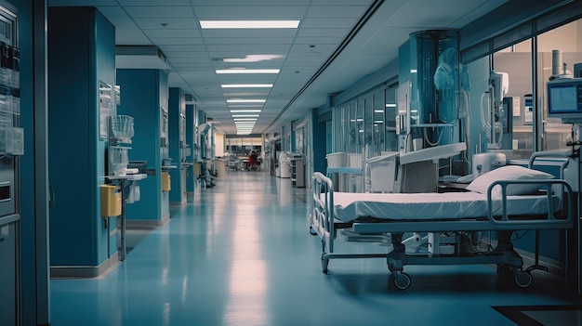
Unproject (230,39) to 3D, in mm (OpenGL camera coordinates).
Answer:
(-830, 1686, -7688)

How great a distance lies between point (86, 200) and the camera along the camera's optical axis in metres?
5.62

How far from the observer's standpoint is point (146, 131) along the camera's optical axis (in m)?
9.12

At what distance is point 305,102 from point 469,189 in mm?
11094

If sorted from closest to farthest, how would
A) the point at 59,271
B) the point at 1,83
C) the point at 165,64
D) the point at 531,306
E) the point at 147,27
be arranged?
the point at 1,83 → the point at 531,306 → the point at 59,271 → the point at 147,27 → the point at 165,64

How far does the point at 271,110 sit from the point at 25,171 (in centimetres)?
1699

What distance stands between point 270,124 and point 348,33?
21846mm

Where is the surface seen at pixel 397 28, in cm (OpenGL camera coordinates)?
(132, 167, -698)

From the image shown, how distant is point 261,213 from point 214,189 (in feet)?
26.1

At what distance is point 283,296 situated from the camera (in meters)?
4.64

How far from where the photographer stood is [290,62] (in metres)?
9.77

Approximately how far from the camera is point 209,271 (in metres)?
5.64

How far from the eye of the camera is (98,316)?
13.5 feet

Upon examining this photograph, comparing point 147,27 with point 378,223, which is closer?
point 378,223

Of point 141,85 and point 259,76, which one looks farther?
point 259,76

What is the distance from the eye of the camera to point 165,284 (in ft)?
16.8

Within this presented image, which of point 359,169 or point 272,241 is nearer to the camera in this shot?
point 272,241

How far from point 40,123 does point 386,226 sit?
2.79 metres

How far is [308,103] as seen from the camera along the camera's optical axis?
671 inches

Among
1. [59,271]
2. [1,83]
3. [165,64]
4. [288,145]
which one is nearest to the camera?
[1,83]

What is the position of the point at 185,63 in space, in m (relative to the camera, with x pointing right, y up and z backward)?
(-1.78, 1.67, -9.49)

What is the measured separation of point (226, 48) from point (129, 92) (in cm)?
193

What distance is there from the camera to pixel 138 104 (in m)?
9.13
